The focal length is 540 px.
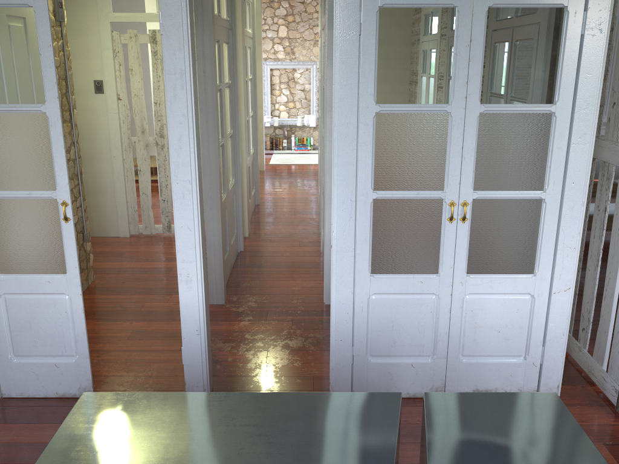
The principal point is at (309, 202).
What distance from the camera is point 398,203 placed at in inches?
107

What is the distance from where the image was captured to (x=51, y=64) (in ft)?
8.28

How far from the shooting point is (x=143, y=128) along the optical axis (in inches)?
215

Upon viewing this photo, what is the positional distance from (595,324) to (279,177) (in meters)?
5.53

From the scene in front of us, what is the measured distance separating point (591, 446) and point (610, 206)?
4746 millimetres

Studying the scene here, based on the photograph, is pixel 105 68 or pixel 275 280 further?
pixel 105 68

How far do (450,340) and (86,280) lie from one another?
301 centimetres

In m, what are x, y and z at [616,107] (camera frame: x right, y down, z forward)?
(1.65, -0.51, 2.89)

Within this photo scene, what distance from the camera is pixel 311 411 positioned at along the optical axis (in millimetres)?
1834

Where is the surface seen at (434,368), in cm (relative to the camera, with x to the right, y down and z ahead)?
(68, 92, 294)

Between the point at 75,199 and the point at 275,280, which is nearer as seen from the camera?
the point at 75,199

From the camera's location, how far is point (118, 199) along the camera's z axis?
18.4 ft

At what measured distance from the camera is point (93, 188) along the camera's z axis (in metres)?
5.58

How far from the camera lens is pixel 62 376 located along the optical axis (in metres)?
2.95

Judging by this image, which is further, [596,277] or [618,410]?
[596,277]

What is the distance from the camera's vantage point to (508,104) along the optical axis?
2586 millimetres

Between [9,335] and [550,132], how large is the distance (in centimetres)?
302

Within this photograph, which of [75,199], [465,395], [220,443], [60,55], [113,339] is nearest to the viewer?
[220,443]

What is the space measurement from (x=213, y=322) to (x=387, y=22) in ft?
7.92

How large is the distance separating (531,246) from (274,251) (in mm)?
2923

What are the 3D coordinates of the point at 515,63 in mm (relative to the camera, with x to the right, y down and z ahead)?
(975, -656, 2536)

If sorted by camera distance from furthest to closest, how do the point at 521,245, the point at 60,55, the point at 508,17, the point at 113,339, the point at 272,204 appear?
the point at 272,204, the point at 60,55, the point at 113,339, the point at 521,245, the point at 508,17

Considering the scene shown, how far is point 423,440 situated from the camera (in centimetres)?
183
